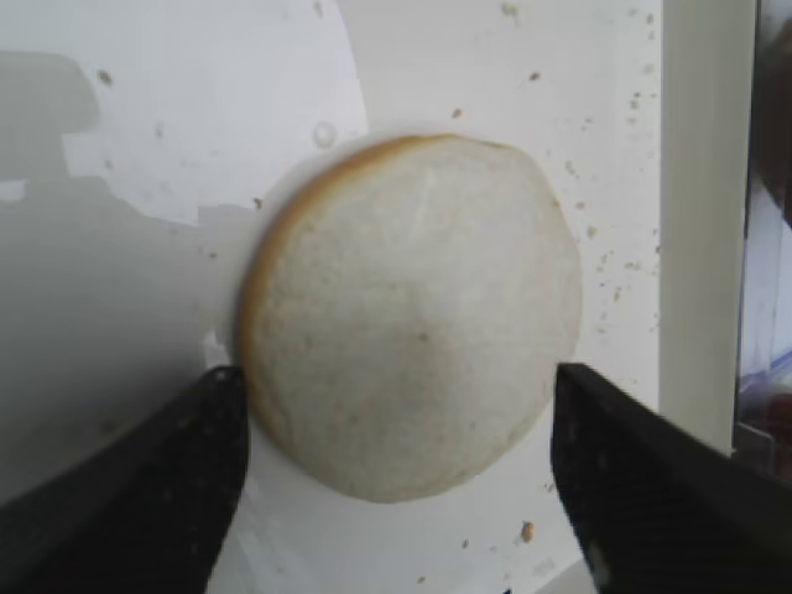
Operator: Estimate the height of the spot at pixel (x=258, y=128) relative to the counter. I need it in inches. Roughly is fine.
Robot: It's 0 inches up.
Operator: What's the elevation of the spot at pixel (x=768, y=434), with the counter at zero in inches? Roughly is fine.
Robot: It's 1 inch up.
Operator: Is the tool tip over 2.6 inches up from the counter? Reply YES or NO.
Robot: NO
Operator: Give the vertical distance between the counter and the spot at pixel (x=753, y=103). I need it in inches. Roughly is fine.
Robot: It's 1 inch up.
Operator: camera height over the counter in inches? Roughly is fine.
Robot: The camera is at 5 inches.
